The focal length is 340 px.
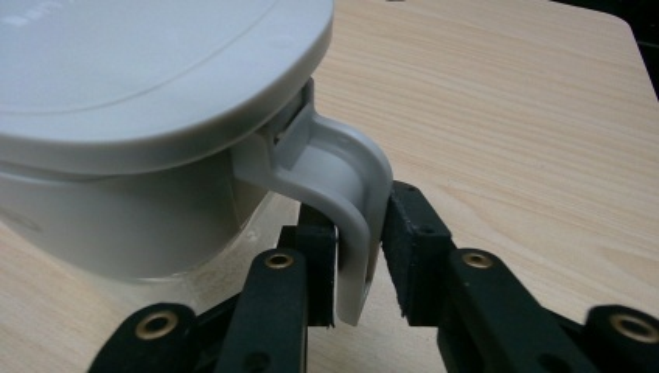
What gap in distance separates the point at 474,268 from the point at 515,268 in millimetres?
115

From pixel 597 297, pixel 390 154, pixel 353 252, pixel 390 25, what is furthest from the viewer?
pixel 390 25

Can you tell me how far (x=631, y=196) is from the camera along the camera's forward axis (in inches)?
7.79

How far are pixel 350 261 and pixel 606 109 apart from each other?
272 millimetres

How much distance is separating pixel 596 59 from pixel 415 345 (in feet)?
1.039

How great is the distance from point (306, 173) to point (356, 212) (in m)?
0.016

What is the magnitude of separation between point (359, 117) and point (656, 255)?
17.7 cm

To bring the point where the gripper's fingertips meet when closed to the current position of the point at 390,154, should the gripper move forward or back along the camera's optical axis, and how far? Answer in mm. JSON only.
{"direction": "forward", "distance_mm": 95}

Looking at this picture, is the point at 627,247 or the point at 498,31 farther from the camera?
the point at 498,31

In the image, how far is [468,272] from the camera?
0.217 feet

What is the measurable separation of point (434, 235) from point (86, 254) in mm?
96

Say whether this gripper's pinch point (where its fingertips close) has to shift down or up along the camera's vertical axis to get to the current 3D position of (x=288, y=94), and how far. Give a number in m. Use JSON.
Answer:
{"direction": "up", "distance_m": 0.024}

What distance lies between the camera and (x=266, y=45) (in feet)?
0.212

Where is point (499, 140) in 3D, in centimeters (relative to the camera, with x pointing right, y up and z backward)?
(11.2, 3.0, -22.2)

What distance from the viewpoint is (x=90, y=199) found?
6.3cm

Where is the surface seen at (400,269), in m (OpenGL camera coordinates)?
(0.017, -0.020, -0.083)

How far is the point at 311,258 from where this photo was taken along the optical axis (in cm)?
7.7

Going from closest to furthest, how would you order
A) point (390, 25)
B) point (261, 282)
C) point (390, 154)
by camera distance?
point (261, 282), point (390, 154), point (390, 25)

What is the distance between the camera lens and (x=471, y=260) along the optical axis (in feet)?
0.234

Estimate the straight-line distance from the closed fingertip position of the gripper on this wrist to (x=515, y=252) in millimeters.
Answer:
105

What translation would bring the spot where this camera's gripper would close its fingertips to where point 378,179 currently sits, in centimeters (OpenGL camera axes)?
(0.5, 0.8, 2.1)

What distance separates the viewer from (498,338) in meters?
0.050

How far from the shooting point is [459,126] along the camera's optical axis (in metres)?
0.228

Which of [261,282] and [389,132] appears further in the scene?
[389,132]

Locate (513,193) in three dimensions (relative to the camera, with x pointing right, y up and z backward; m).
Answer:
(0.106, -0.004, -0.193)

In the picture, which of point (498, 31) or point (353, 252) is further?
point (498, 31)

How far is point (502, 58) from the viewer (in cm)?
29.1
